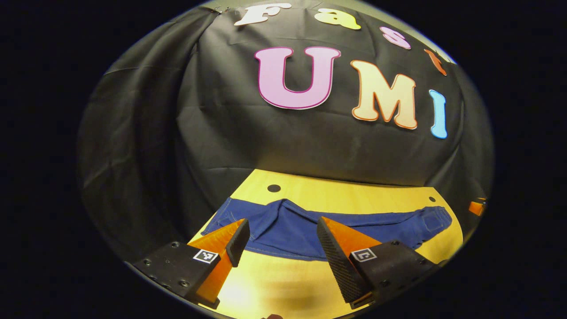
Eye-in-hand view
Input: Report the point-to-point distance between the spot at pixel (230, 218) and the spot at pixel (169, 106).
A) 63.2 cm
B) 29.1 cm
Output: A)
Input: Which is farther from the spot the photo was taken from, the spot at pixel (297, 148) or the spot at pixel (230, 218)?
A) the spot at pixel (297, 148)
B) the spot at pixel (230, 218)
Output: A)
Input: Need depth of the spot at pixel (192, 92) from the camera.
A) 285.5 cm
B) 89.4 cm
C) 159.8 cm
D) 50.1 cm
Output: D)
